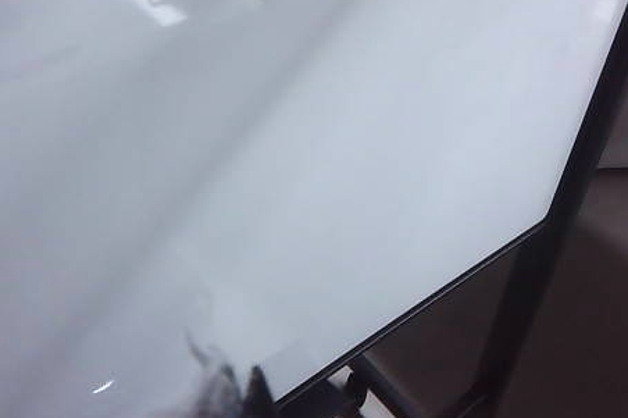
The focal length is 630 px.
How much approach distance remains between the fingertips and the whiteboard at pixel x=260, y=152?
About 24.4 centimeters.
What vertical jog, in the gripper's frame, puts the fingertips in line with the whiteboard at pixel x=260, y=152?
Down 10.0 centimeters.
